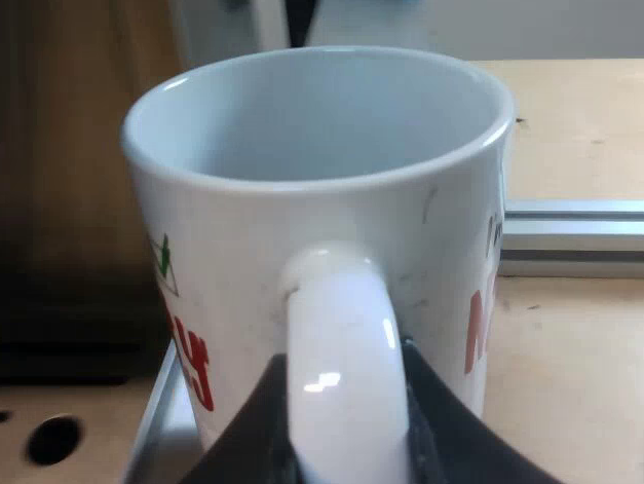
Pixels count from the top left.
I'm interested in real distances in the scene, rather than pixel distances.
Input: How far are point [440, 457] and point [192, 139] from each other? No need to be exact. Answer in a sentence.
Output: My estimate is 11 cm.
Input: From where this photo was taken, how far away is point [493, 374]? No need to be exact. Tell me briefly.
Output: Looks like 29 cm.
Input: How far does point [617, 458] sit from point [532, 65]? No need to be exact. Tell me briefly.
Output: Around 38 cm, point to point.
